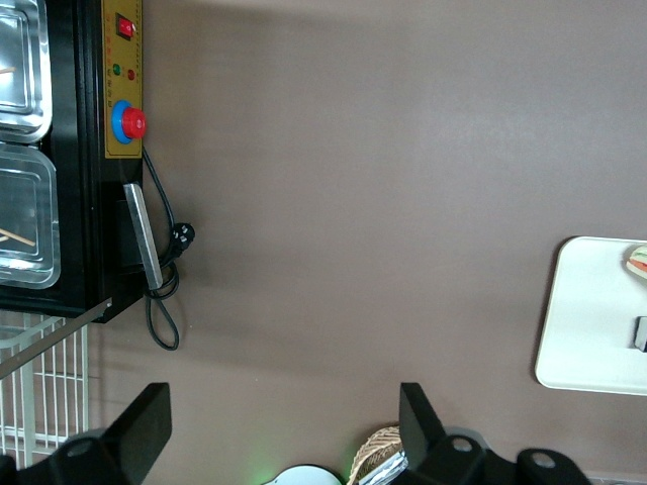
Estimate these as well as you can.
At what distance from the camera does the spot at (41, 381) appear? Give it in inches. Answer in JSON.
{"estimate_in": 27.0}
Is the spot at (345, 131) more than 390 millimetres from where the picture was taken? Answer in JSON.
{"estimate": true}
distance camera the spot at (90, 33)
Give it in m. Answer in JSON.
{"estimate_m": 0.446}
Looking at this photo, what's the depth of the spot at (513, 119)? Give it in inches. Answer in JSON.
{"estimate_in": 21.9}
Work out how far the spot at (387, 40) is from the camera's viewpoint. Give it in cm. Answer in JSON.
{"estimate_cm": 54.6}
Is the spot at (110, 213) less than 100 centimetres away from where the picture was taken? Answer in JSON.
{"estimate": true}
